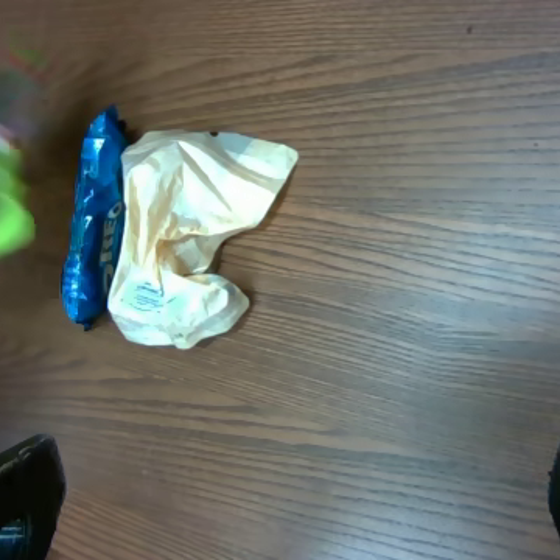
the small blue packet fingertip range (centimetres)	37.6
